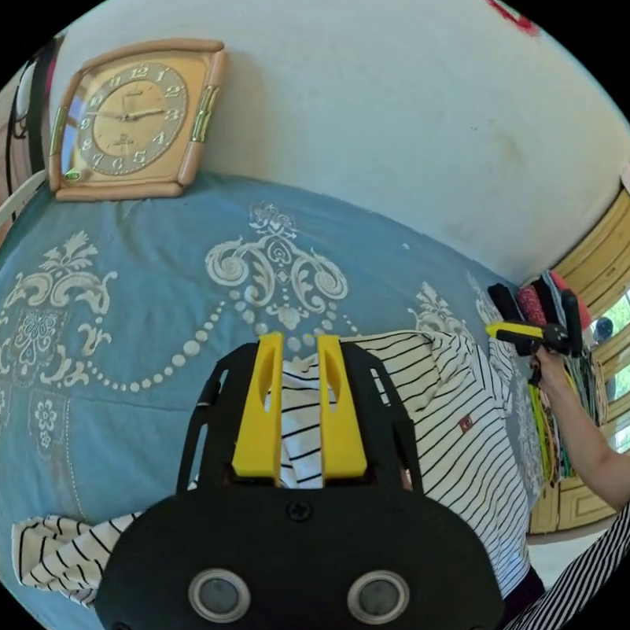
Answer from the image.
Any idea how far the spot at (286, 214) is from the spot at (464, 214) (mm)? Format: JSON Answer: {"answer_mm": 746}
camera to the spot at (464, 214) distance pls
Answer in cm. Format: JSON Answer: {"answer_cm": 75}
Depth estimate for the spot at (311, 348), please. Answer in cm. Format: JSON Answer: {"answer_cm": 32}
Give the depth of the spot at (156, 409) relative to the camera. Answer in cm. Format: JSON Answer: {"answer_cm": 20}
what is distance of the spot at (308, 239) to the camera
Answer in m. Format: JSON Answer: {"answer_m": 0.47}
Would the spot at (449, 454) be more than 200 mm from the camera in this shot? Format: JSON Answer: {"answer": true}
